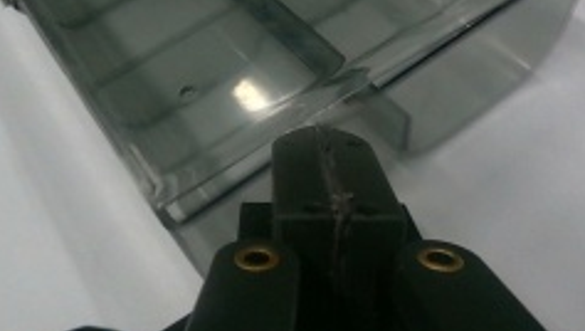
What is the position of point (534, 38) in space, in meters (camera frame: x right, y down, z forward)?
(0.076, -0.040, 0.171)

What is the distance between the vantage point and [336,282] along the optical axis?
77 mm

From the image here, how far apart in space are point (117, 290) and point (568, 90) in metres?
0.141

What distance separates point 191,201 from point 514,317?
5.2 centimetres

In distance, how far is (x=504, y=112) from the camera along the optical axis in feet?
0.524

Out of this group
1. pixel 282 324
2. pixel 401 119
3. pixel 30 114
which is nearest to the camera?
pixel 282 324

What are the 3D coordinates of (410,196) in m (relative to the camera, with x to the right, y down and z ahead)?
(0.032, 0.008, 0.148)

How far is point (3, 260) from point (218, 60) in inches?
3.51

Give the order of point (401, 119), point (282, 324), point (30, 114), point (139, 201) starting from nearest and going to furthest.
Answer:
point (282, 324), point (401, 119), point (139, 201), point (30, 114)

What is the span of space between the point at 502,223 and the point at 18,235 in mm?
134

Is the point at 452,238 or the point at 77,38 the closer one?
the point at 452,238

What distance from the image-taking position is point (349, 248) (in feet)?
0.249

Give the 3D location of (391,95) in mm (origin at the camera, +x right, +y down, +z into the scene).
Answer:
(21, -15, 118)

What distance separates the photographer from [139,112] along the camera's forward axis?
0.553 feet

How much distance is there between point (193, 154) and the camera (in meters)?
0.159

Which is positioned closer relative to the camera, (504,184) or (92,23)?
(504,184)

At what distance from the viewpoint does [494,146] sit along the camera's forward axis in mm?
154

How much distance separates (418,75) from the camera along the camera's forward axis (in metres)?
0.116

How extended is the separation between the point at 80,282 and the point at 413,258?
103mm

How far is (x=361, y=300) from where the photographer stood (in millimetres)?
78

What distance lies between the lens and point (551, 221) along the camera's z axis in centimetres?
14.1

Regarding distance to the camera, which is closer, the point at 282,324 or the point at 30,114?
the point at 282,324

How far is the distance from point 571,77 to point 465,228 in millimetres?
62
